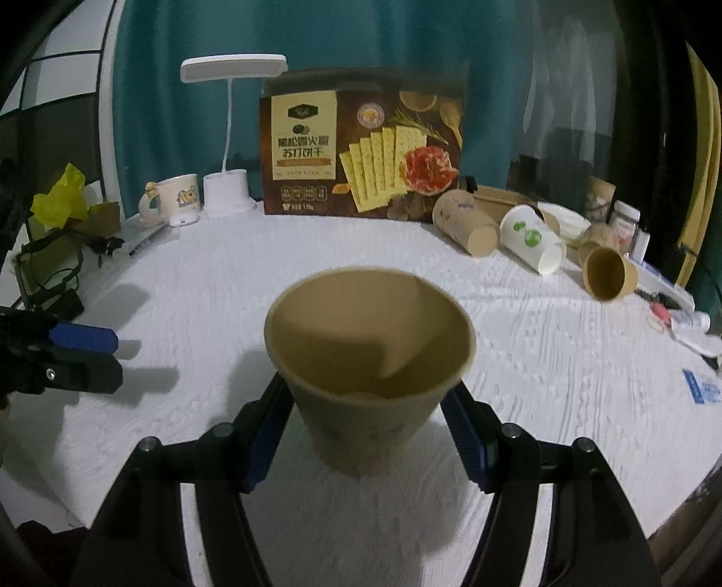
What depth would a depth sensor at the camera report for pixel x=460, y=212? Measure in meters. Answer: Approx. 0.334 meters.
How far into the scene is pixel x=550, y=305, counting from the camera? Measure in meters. Answer: Approx. 0.252 meters.
What's the range from the camera to pixel x=519, y=196? Measure in meters. Answer: Approx. 0.474 meters.
